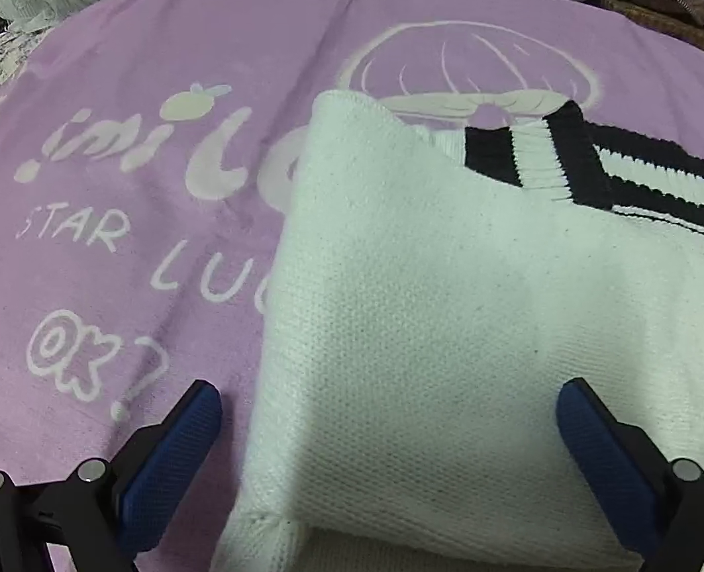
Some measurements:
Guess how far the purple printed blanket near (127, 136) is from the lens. ~7.4 inches
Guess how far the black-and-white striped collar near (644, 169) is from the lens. ~6.5 inches
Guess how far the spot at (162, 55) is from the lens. ~9.6 inches
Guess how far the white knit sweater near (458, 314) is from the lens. ~4.6 inches
